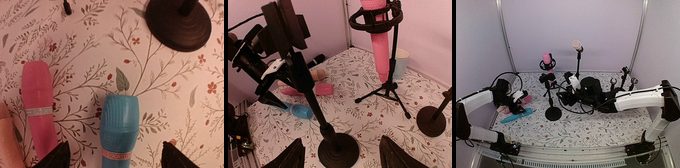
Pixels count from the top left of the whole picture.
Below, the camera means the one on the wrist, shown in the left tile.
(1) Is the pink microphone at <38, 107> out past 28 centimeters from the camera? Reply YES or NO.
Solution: NO.
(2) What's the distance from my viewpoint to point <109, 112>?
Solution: Approx. 13.9 centimeters.
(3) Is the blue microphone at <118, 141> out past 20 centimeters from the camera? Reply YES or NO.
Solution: NO.
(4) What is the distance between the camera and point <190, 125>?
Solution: Approx. 16.3 centimeters.
